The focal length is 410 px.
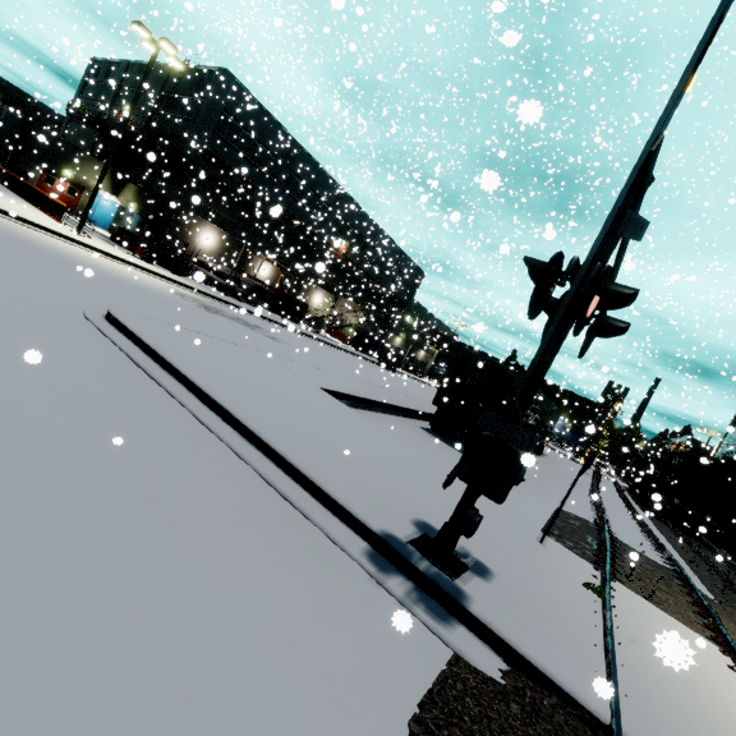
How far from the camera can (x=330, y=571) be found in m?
4.17

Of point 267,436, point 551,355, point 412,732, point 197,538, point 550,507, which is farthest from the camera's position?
point 550,507

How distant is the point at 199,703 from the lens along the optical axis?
2342 millimetres

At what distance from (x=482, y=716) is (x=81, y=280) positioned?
44.7 ft

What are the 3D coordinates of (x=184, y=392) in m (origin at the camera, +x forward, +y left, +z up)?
(6.87, 3.10, -0.43)

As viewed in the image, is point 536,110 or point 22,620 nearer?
point 22,620

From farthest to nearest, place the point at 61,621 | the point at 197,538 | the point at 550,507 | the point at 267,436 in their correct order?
the point at 550,507 → the point at 267,436 → the point at 197,538 → the point at 61,621

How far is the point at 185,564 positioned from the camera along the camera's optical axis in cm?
331

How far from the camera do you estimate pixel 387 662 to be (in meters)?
3.36

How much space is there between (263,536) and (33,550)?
6.41 ft

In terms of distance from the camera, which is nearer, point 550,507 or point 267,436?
point 267,436

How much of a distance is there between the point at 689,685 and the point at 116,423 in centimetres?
779

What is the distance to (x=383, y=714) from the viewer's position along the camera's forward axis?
9.42 feet

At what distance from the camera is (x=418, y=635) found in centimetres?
389

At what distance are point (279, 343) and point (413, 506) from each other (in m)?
15.2

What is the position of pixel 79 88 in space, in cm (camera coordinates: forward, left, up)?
(4286, 3034, 2935)

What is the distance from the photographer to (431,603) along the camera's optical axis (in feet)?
14.3

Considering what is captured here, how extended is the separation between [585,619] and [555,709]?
2.34 metres

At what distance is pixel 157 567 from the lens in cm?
312

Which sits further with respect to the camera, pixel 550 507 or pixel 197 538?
pixel 550 507

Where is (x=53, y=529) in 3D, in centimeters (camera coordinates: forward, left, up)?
(300, 233, -120)

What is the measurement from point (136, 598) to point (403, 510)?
3.89m

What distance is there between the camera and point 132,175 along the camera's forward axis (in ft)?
104
